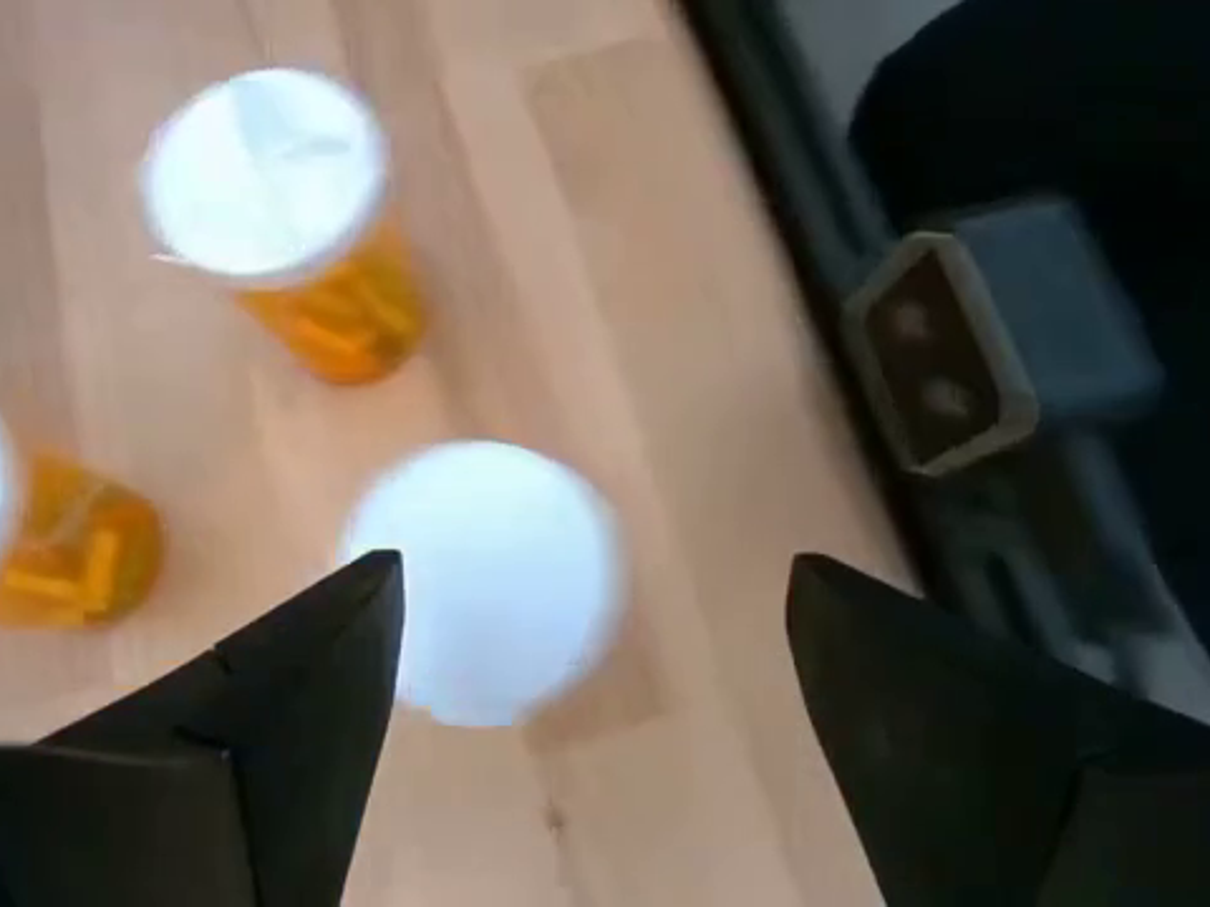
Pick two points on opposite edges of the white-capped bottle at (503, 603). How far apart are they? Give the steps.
Actual size ≈ 4.7 cm
Opposite edges: (437, 444), (546, 704)
Size in the image = √((546 − 437)² + (704 − 444)²) = 282 px
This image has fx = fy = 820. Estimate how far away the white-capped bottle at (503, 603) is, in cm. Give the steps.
Depth = focal length × actual size / size in the image = 820 × 4.7 / 282 = 13.7 cm
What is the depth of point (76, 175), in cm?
24.9
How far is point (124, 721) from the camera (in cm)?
6.4
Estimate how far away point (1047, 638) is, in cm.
18.2
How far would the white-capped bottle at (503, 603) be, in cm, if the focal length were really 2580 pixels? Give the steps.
Depth = focal length × actual size / size in the image = 2580 × 4.7 / 282 = 43.0 cm
